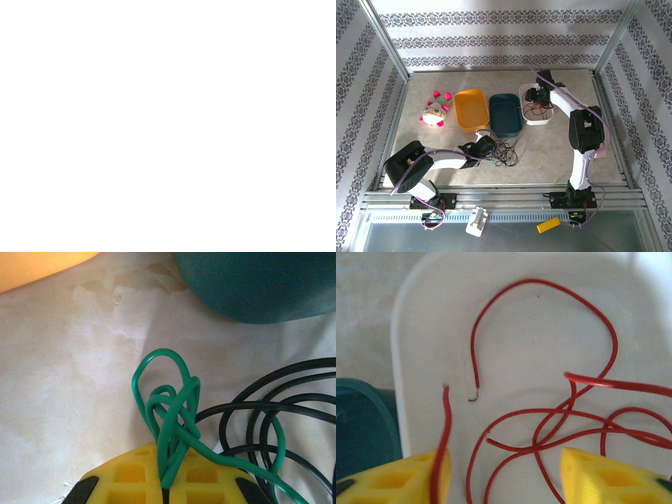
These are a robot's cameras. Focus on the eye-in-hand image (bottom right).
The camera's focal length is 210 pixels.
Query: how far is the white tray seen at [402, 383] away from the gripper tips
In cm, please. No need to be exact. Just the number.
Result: 8
